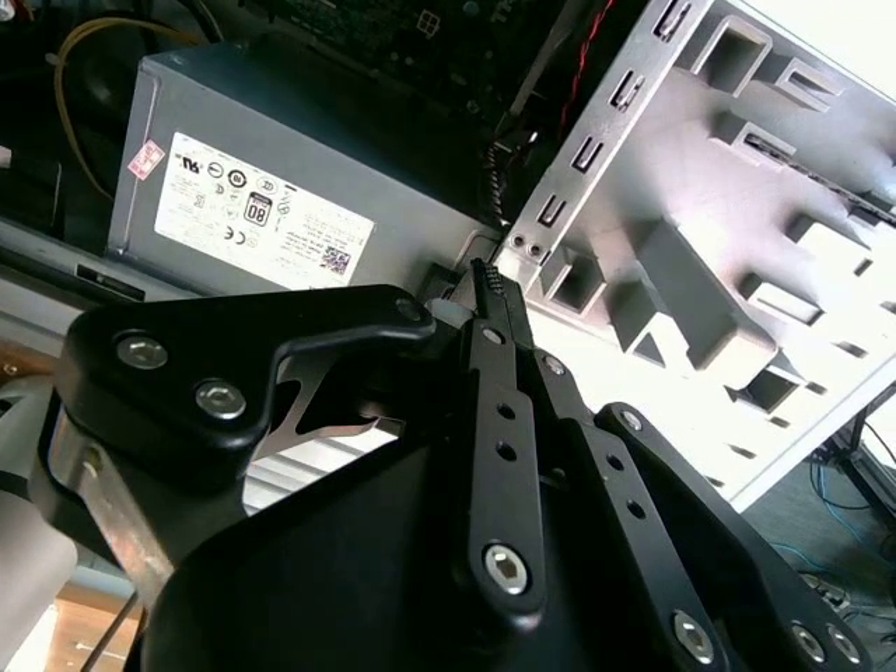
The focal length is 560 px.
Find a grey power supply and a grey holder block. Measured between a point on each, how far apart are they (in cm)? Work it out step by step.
Grey power supply: at (277, 171), depth ≈ 20.2 cm
Grey holder block: at (730, 346), depth ≈ 24.7 cm
Offset in the image plane ≈ 20.0 cm
Depth offset = 24.7 − 20.2 = 4.5 cm
Straight-line distance = √(offset in the image plane² + depth offset²) = √(20.0² + 4.5²) = 20.5 cm
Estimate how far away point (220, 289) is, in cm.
22.8
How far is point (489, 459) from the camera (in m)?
0.082
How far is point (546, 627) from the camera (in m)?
0.068
